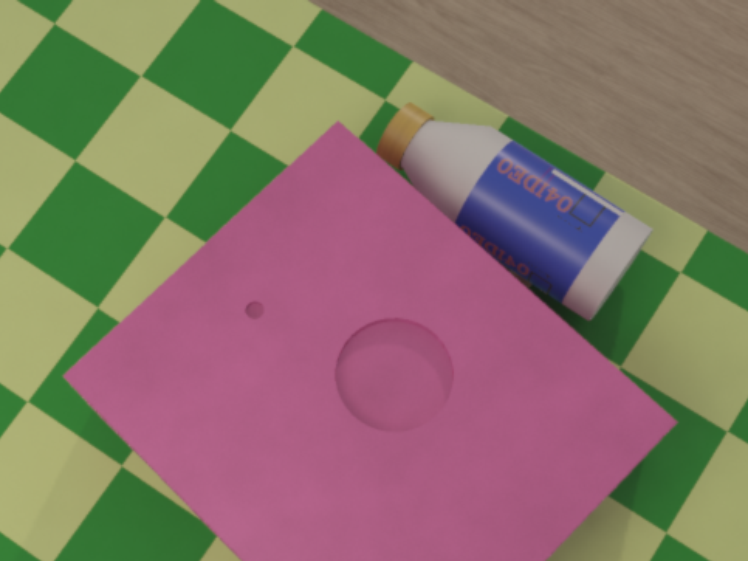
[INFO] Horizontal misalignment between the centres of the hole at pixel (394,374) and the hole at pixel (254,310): 6.7 cm
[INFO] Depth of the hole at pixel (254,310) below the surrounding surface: 0.3 cm
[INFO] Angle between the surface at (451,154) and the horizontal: 28 deg
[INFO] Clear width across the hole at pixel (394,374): 5.0 cm
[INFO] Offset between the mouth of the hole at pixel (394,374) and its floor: 0.5 cm
